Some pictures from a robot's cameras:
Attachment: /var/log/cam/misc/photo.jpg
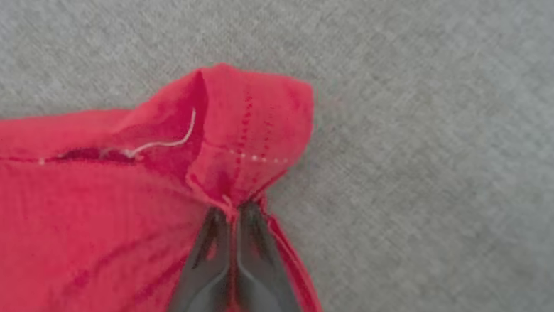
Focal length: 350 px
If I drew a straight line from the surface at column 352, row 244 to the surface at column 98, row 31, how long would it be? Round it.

~0.09m

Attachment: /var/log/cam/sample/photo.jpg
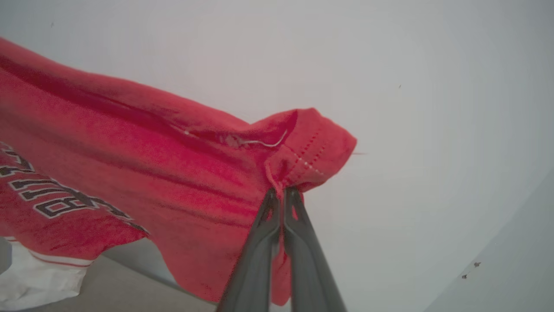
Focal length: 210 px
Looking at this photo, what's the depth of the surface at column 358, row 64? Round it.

~0.35m

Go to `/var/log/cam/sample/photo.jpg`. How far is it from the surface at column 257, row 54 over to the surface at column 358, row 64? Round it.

~0.16m

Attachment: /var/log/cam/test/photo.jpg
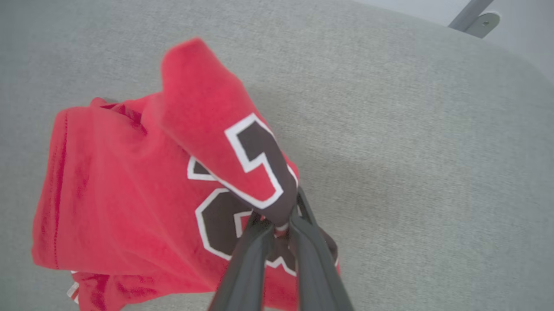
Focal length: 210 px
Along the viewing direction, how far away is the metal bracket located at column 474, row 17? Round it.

~0.39m

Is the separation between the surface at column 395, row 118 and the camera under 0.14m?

No

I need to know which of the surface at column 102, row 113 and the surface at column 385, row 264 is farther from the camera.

The surface at column 385, row 264

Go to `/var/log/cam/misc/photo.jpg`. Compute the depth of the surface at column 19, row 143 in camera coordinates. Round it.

~0.09m

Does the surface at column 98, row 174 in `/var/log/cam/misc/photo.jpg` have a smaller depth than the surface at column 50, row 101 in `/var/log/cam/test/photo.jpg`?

Yes

